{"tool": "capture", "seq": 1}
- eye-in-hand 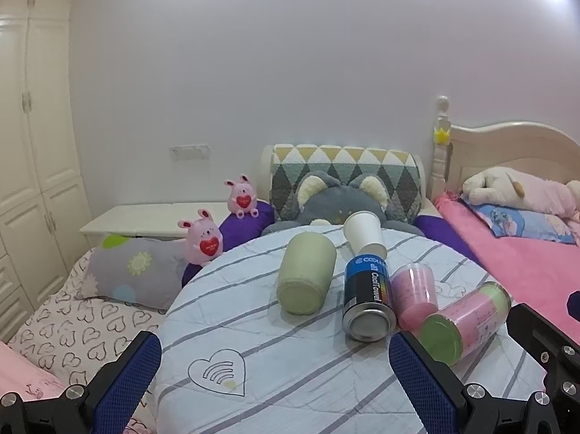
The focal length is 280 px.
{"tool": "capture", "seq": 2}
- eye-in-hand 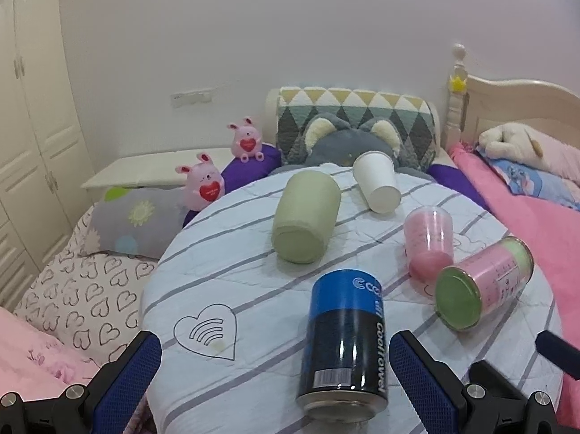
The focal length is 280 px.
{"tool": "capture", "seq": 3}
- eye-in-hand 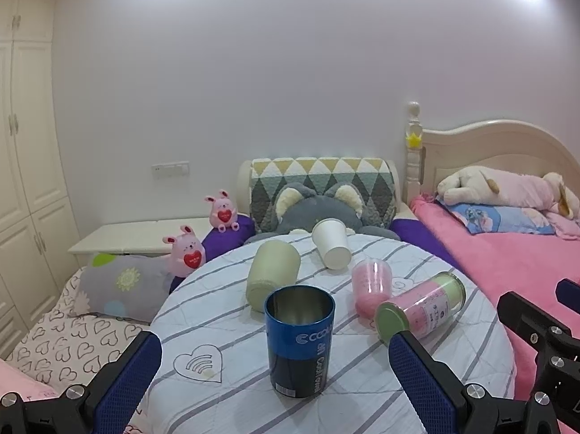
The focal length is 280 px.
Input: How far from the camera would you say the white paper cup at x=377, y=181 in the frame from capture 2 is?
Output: 37.2cm
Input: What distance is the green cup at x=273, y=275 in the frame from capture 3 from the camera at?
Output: 39.2cm
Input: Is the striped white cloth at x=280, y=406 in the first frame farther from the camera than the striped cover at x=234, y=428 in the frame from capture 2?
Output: Yes
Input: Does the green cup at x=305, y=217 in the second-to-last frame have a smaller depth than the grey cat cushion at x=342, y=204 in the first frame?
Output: Yes
